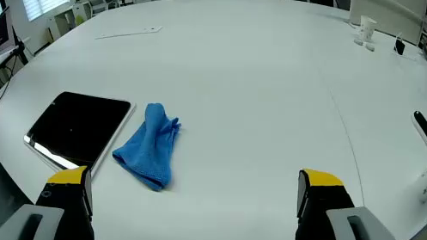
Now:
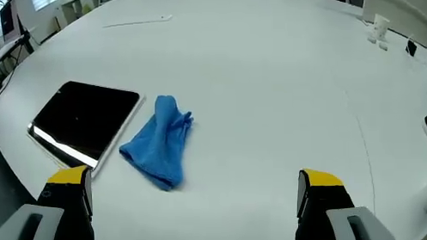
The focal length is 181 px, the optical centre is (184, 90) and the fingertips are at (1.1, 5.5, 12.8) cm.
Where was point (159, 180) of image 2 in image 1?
[149, 180]
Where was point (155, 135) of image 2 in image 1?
[145, 139]
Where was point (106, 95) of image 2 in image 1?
[100, 105]
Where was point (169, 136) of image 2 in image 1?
[158, 140]
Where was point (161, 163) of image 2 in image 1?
[150, 164]
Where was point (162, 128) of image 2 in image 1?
[151, 133]
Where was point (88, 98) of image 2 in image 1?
[82, 108]
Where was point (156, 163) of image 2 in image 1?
[146, 164]
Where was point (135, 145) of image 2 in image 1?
[127, 149]
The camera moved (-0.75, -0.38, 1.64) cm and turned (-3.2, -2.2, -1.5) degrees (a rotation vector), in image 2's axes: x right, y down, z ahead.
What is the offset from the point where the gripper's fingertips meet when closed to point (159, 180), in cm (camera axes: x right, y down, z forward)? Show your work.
Same point in image 1: (149, 180)
Lens distortion: too large to triangulate
Estimated depth ≈ 17.5 cm
Right of the camera ≈ -2.7 cm
Down from the camera ≈ 9.6 cm
Offset = (right, down, depth) − fingertips = (-2.7, 9.6, 17.5) − (1.1, 5.5, 12.8) = (-3.8, 4.1, 4.7) cm
If I closed now, would that point be between the fingertips? no
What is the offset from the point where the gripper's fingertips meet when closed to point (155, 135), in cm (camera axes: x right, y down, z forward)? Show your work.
Same point in image 1: (145, 139)
Lens distortion: small
Corrected for the turn = (145, 139) rotated by (3.2, 2.2, 1.5) degrees = (152, 127)
Parallax in y = 127 − 135 = -8 px, too small to triangulate
Estimated depth ≈ 20.9 cm
Right of the camera ≈ -3.4 cm
Down from the camera ≈ 5.4 cm
Offset = (right, down, depth) − fingertips = (-3.4, 5.4, 20.9) − (1.1, 5.5, 12.8) = (-4.5, -0.1, 8.1) cm
If I closed now, would that point be between the fingertips? no
